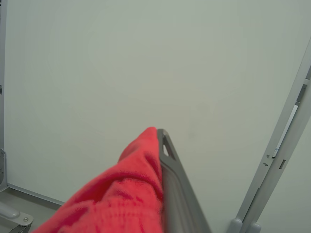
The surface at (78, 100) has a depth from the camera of 60 cm.
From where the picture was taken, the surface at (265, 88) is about 53 cm away.
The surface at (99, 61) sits 56 cm from the camera.
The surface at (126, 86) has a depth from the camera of 57 cm.
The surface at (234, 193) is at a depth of 61 cm.
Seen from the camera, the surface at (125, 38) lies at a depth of 53 cm.
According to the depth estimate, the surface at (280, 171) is 58 cm from the camera.
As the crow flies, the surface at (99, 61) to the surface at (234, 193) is 65 cm.
